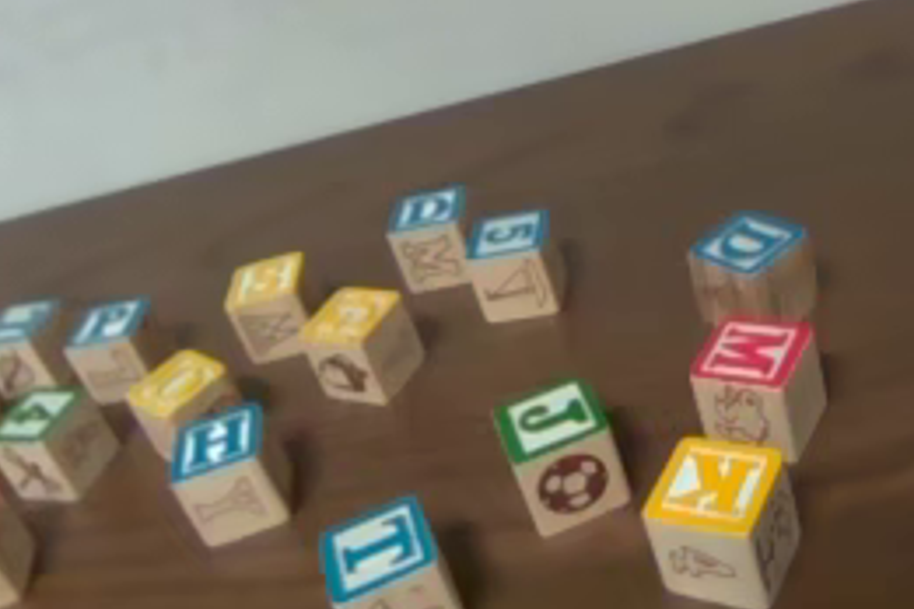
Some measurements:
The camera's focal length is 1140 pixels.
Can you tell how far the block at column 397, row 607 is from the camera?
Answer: approx. 30.4 cm
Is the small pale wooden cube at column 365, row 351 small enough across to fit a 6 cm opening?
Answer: yes
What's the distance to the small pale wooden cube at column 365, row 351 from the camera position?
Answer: approx. 40.5 cm
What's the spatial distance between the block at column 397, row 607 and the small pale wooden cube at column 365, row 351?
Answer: approx. 11.9 cm
